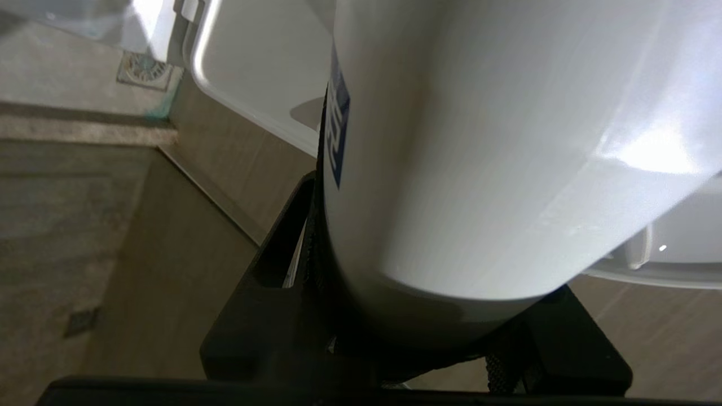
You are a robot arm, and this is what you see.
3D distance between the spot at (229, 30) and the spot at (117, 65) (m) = 0.52
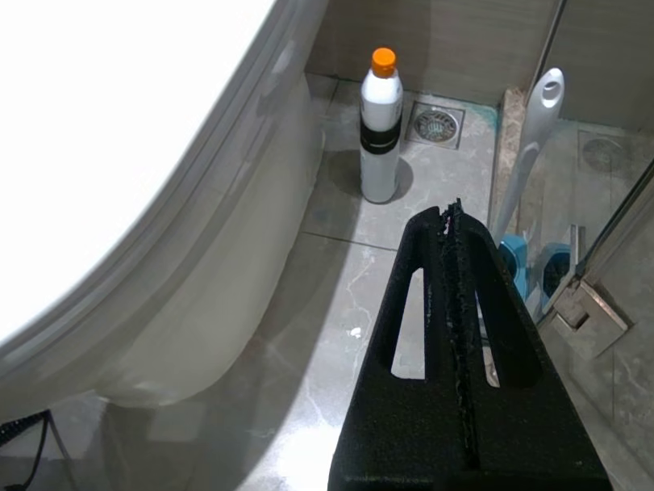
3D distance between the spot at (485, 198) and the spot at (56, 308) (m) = 0.68
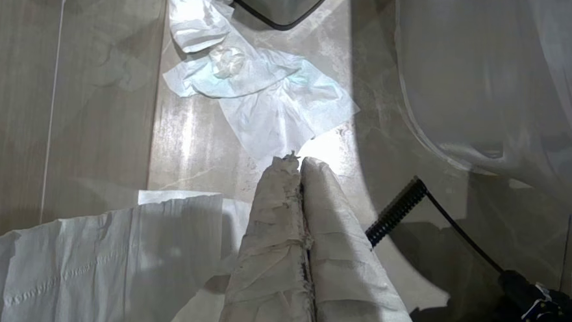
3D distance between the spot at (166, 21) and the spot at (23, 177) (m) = 0.38
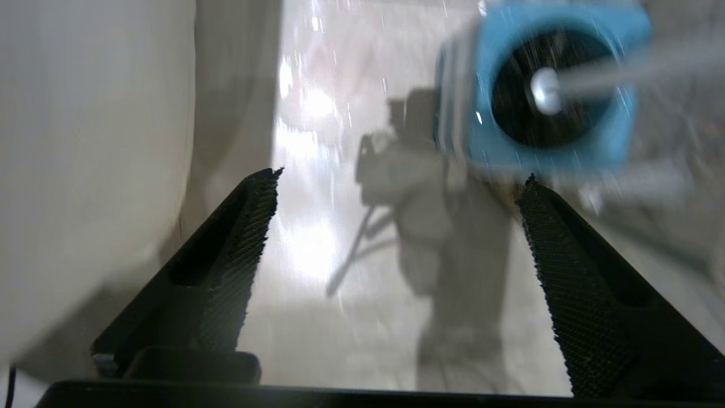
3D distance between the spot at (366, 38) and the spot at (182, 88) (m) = 0.19
